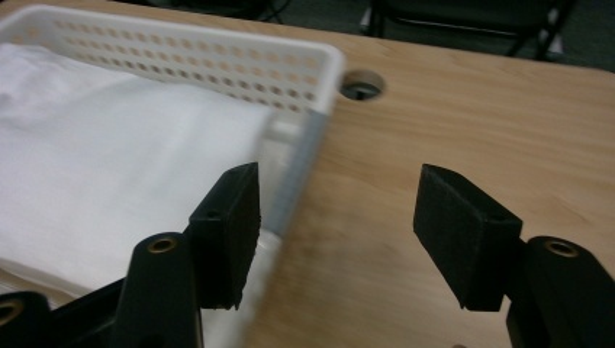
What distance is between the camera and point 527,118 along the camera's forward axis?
0.282 m

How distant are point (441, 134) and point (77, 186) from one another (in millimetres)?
273

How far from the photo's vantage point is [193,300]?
0.174ft

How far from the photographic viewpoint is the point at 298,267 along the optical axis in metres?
0.214

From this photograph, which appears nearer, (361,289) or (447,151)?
(361,289)

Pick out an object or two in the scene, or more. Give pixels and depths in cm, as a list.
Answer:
- basket wall (296, 174): 16.0 cm

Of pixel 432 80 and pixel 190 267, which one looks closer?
pixel 190 267

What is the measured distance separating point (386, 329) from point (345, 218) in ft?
0.256

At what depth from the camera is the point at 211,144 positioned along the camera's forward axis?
0.667ft

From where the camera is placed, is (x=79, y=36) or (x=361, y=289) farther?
(x=79, y=36)

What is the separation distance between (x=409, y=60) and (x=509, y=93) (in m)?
0.102

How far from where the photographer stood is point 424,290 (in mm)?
202

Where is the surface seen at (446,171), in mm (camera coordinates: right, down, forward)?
(40, -1, 91)

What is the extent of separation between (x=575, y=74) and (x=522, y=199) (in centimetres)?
17.4

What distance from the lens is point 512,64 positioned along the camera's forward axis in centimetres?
32.5

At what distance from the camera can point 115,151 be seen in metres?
0.200

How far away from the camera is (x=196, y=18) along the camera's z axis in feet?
1.330

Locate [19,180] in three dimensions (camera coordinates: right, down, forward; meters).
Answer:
(-0.170, 0.004, 0.186)
